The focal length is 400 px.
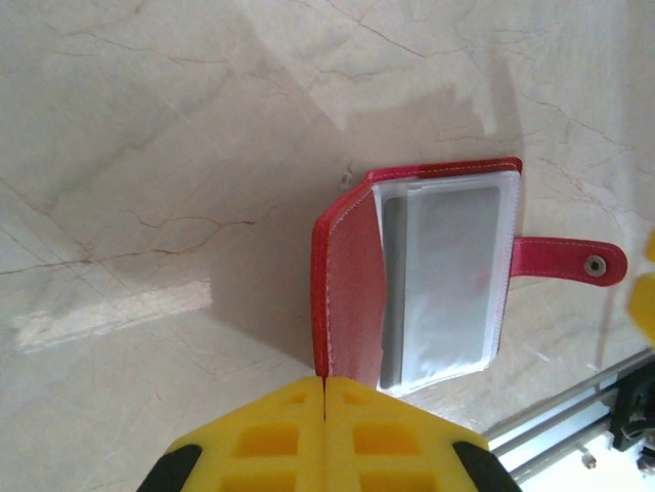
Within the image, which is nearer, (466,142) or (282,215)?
(282,215)

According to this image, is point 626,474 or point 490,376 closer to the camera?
point 490,376

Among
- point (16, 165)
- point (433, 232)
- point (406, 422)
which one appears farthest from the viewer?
point (433, 232)

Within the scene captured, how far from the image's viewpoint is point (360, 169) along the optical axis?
150 millimetres

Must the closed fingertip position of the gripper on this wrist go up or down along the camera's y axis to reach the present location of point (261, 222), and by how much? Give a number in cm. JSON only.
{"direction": "up", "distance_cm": 4.4}

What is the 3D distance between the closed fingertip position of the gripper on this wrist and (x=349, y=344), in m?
0.030

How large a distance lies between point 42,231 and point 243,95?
0.226 ft

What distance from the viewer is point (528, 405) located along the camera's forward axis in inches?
10.11

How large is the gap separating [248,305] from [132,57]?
8.5 cm

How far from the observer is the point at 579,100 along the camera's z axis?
0.640ft

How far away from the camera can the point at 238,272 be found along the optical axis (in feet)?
0.457

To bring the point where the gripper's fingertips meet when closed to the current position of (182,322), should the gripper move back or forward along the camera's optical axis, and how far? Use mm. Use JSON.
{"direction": "forward", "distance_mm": 42}

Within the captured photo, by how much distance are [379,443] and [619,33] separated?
0.229 meters

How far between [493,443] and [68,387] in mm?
239

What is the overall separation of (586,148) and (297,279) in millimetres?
171

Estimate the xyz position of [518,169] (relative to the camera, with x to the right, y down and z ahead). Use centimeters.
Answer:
(9.0, -3.5, 18.2)

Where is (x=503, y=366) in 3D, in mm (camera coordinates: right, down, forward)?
(104, 68, 230)

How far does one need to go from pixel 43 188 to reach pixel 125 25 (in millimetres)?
48

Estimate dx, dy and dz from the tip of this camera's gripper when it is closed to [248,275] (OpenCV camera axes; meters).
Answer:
(-0.027, -0.025, 0.048)

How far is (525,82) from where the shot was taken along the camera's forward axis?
0.175 m

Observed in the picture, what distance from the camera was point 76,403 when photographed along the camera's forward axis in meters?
0.126

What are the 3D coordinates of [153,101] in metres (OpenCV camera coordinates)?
(-0.048, -0.041, 0.113)

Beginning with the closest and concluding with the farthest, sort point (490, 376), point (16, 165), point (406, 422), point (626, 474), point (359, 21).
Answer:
point (406, 422), point (16, 165), point (359, 21), point (490, 376), point (626, 474)

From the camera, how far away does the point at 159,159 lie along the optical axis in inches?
4.63

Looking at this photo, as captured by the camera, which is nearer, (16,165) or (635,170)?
(16,165)

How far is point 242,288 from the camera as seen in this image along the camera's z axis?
0.464 feet

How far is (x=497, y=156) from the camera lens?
0.180 metres
